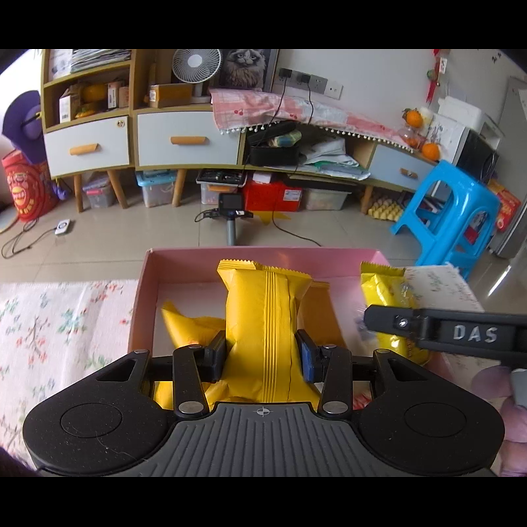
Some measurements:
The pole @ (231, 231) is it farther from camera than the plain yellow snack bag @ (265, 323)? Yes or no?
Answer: yes
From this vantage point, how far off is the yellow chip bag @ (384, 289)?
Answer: roughly 0.160 metres
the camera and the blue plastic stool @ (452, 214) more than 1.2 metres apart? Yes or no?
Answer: no
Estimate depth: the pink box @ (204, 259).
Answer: roughly 0.227 metres
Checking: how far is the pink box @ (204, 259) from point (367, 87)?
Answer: roughly 1.240 metres
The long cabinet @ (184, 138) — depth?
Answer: roughly 0.700 metres
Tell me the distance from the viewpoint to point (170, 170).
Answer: roughly 0.859 metres
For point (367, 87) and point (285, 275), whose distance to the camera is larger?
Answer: point (367, 87)
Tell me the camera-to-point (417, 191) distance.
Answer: roughly 0.919 metres
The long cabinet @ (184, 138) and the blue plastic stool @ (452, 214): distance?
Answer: roughly 1.028 metres
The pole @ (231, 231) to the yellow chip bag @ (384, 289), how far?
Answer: roughly 0.663 metres
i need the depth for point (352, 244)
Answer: roughly 0.947 metres
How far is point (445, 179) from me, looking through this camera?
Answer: roughly 0.756 metres
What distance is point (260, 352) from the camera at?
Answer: roughly 0.117 metres
